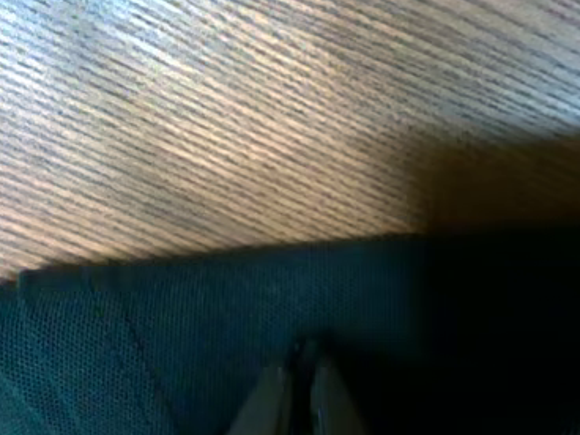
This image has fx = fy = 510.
Can you tell how far point 459,208 is from the camera? 12.0 cm
depth of point 16,363 12.2 cm
Find the distance between point 32,74 and the camera. 10.5 cm
Depth reading at point 153,172? 11.5 cm
